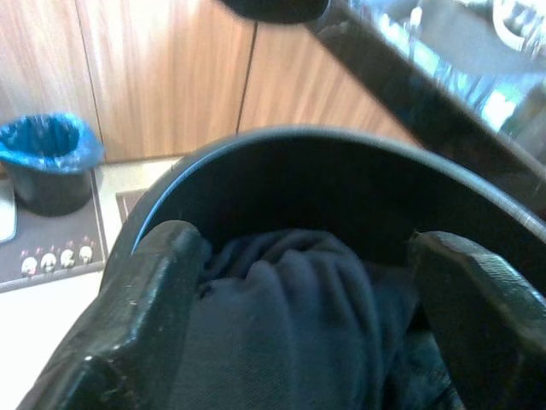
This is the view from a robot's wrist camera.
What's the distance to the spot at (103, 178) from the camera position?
103.8 centimeters
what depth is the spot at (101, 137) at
100.4 centimeters
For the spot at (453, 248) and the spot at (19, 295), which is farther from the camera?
the spot at (19, 295)
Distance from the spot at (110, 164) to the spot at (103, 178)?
5.9 centimeters
